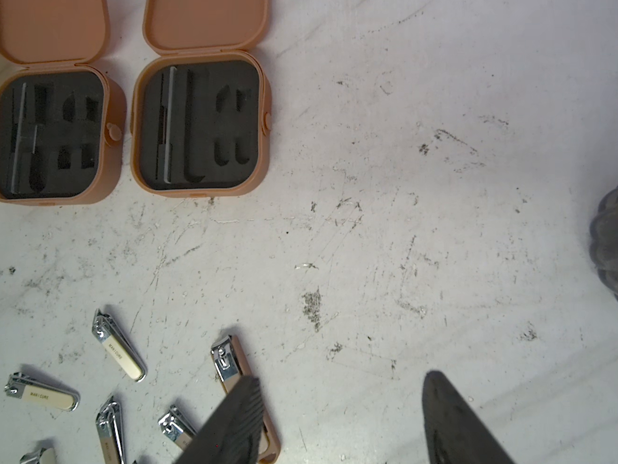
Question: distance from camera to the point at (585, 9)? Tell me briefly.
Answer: The distance from the camera to the point at (585, 9) is 0.221 meters.

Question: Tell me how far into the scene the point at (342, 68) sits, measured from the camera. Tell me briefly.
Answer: The camera sees the point at (342, 68) at a depth of 0.253 meters.

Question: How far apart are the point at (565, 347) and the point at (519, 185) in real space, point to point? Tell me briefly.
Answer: Going straight from the point at (565, 347) to the point at (519, 185) covers 0.111 meters.

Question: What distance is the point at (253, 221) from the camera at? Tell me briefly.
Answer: Looking through the camera, the point at (253, 221) is about 0.259 meters away.

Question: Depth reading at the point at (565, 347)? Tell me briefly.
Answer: The distance between the lens and the point at (565, 347) is 0.211 meters.

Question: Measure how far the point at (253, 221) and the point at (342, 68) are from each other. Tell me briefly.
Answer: The point at (342, 68) lies at a distance from the point at (253, 221) of about 0.137 meters.

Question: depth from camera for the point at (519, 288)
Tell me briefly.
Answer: In camera coordinates, the point at (519, 288) has a depth of 0.219 meters.

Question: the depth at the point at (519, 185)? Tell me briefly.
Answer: In this image, the depth of the point at (519, 185) is roughly 0.223 meters.

